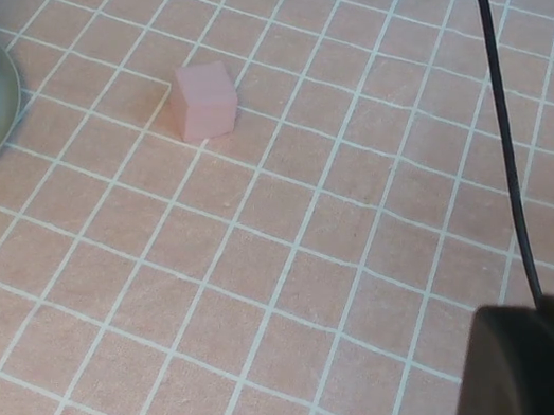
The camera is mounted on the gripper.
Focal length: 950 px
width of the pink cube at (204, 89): 4.5 cm.
